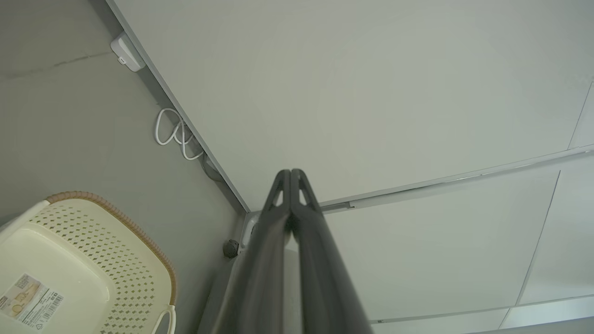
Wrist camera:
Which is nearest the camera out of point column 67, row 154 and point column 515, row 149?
point column 67, row 154
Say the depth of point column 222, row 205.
906 millimetres
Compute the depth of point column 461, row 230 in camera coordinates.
943 millimetres
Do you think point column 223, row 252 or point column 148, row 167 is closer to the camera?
point column 148, row 167
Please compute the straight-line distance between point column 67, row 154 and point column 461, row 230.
1311 millimetres
